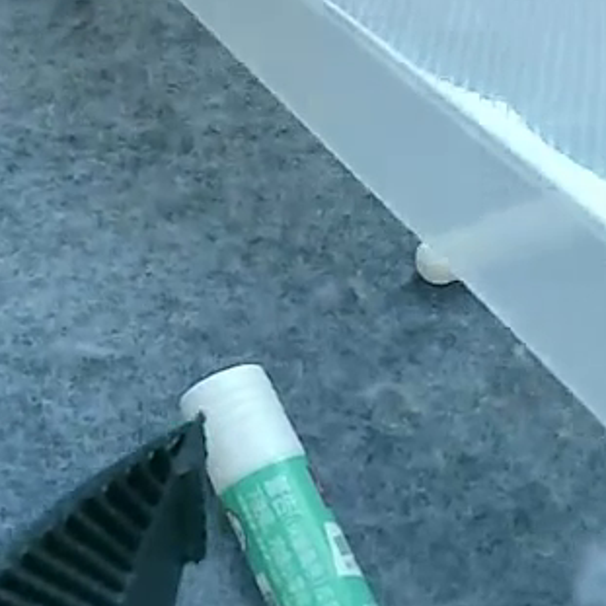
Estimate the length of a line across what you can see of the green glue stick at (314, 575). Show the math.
Actual span ≈ 1.9 cm
Opposite edges: (265, 600), (353, 557)
Apparent span = √((353 − 265)² + (600 − 557)²) = 98 px
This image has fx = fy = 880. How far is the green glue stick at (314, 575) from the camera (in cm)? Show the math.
Distance = focal length × actual span ÷ apparent span = 880 × 1.9 ÷ 98 = 17.1 cm
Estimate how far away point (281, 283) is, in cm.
20.7
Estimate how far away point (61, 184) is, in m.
0.221
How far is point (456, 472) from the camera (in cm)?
18.8
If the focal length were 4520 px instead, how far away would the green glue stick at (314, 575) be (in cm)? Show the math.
Distance = focal length × actual span ÷ apparent span = 4520 × 1.9 ÷ 98 = 87.6 cm
